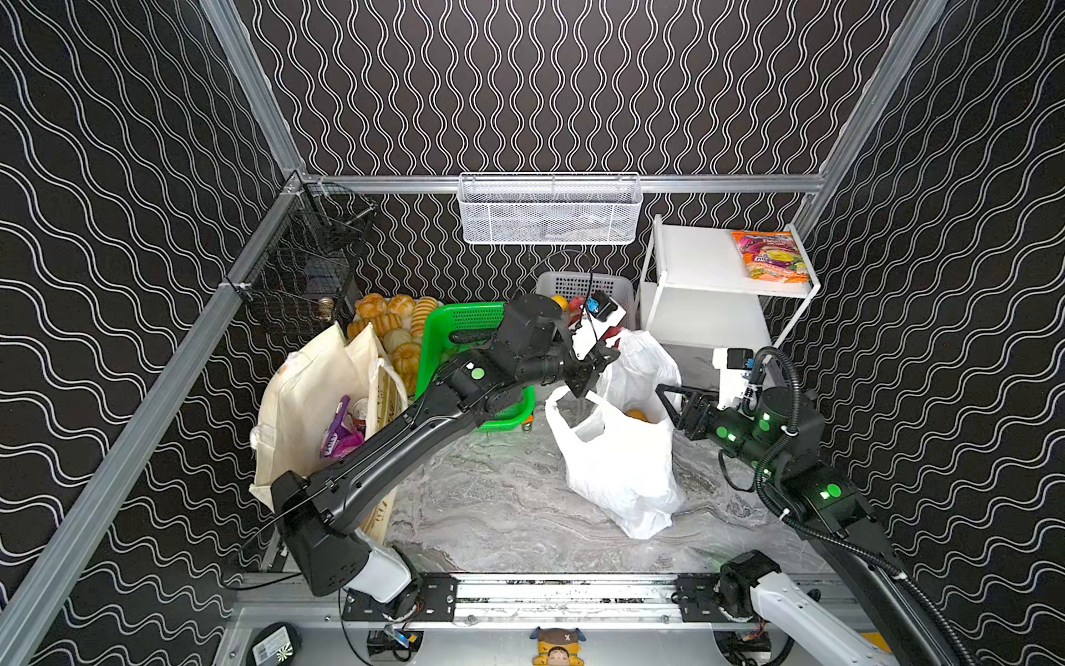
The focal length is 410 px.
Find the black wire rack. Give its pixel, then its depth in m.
(300, 272), 0.941 m
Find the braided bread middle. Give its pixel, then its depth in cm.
(399, 320), 116.4 cm
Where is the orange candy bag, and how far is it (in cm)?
(768, 256), 81.2 cm
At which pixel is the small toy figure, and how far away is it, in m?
(557, 646), 0.693 m
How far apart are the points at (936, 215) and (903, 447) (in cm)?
40.3
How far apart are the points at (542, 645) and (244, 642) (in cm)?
51.9
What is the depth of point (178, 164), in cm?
63.5
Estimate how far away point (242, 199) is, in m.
0.779
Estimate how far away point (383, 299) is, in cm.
120.1
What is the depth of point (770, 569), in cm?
65.6
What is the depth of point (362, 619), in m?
0.738
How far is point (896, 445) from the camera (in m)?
0.756
